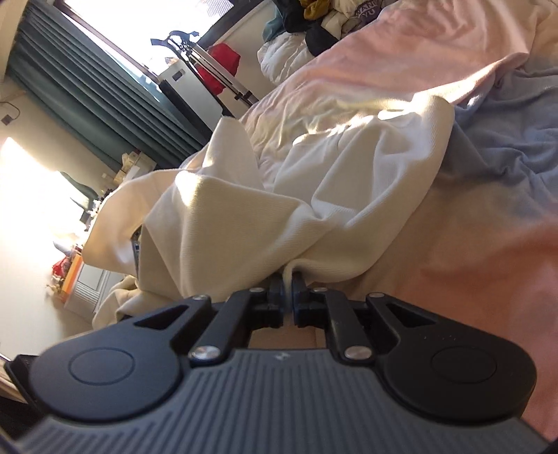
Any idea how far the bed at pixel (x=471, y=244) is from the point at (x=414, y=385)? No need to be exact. Approximately 16 cm
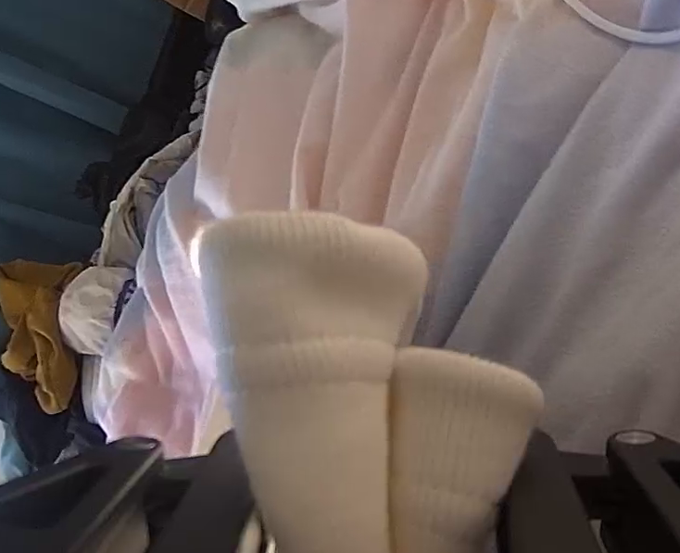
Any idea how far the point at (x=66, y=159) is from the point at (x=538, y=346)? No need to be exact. Approximately 163 cm
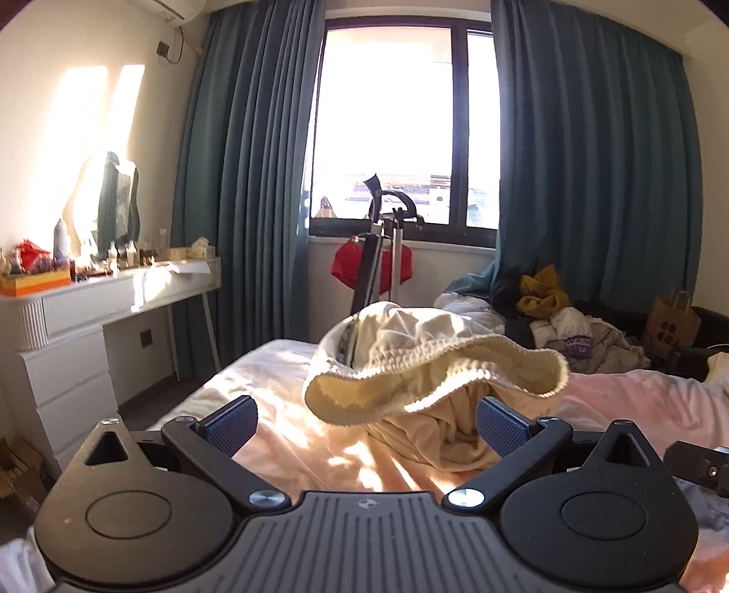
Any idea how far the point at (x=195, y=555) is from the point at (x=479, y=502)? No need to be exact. Approximately 6 cm
